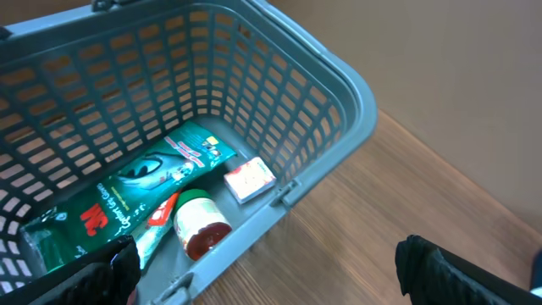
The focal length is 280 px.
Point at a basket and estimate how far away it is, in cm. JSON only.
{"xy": [146, 66], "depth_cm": 37.2}
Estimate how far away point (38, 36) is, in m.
0.265
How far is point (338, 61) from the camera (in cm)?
29.5
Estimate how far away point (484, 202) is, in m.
0.604
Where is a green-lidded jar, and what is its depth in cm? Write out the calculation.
Pixel: (201, 225)
Edge pixels: (177, 234), (217, 207)
Span in the image = √((217 − 177)² + (234 − 207)²) = 48 px
Real span ≈ 6.0 cm
Distance from the camera = focal length × real span ÷ span in the image = 280 × 6.0 ÷ 48 = 35.0 cm
